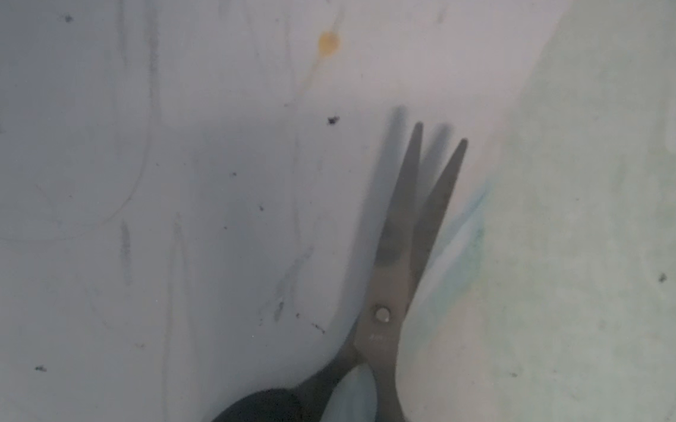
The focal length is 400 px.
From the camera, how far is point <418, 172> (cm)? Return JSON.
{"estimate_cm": 9.5}
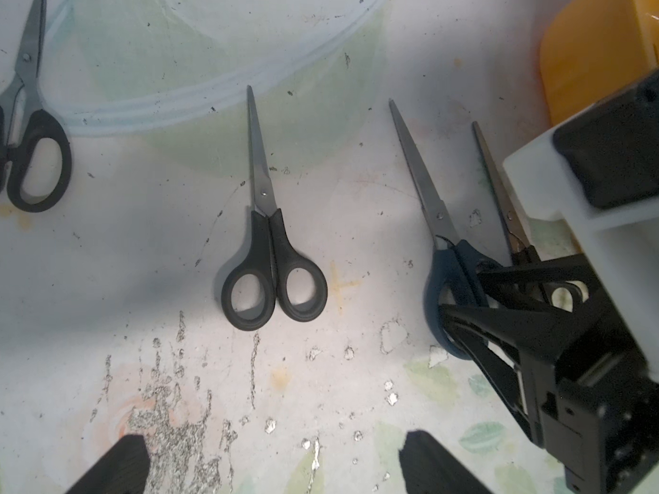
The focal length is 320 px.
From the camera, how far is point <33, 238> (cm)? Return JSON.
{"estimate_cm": 14.6}
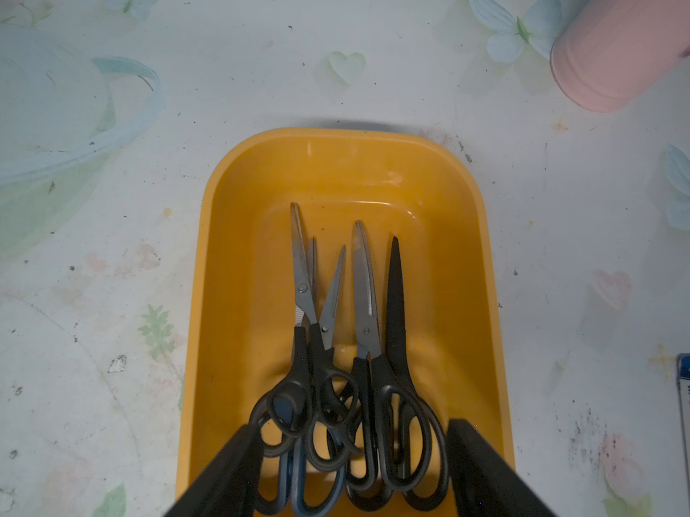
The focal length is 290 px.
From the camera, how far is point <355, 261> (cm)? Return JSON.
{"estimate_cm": 22.5}
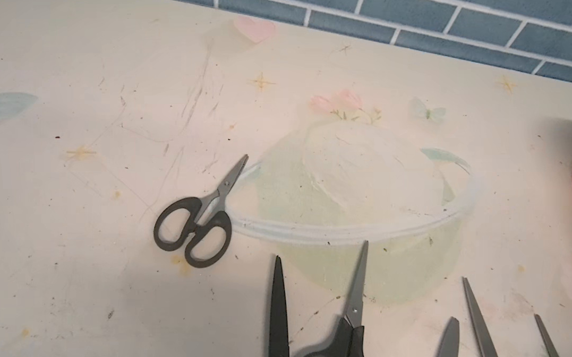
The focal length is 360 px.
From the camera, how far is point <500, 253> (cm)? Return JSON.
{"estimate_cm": 32.6}
